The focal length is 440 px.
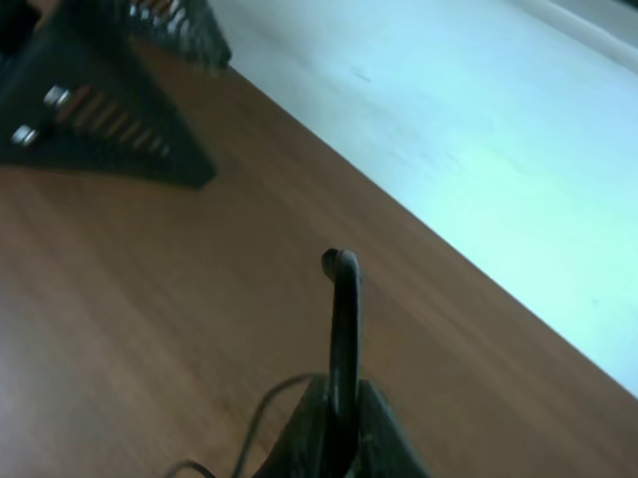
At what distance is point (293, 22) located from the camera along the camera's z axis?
0.711m

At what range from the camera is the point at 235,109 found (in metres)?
0.848

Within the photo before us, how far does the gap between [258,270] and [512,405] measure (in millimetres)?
397

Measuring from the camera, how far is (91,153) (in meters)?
0.160

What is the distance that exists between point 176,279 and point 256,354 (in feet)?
0.518

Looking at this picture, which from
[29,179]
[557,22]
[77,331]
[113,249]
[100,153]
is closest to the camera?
[100,153]

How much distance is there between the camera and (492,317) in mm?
644

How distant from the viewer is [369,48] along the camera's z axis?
62.3 cm

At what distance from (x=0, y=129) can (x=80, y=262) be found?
1.774 ft

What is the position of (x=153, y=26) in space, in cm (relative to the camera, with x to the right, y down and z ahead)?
(-8.4, -10.8, 22.8)

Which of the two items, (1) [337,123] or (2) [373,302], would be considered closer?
(2) [373,302]

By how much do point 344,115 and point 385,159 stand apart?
0.334ft

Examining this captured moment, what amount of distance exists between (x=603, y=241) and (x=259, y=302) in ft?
1.470

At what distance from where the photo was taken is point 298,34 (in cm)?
71.6

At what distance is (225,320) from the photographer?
598 mm

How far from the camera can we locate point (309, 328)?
604mm

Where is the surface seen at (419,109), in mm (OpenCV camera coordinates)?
(143, -184, 614)

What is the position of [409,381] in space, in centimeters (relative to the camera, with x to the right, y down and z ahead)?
(12.1, 18.8, 57.4)

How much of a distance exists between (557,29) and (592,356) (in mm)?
455

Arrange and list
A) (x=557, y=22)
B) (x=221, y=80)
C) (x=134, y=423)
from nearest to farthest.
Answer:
(x=557, y=22)
(x=134, y=423)
(x=221, y=80)

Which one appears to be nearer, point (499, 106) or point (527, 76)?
point (527, 76)

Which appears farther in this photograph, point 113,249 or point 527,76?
point 113,249

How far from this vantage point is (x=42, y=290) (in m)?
0.596
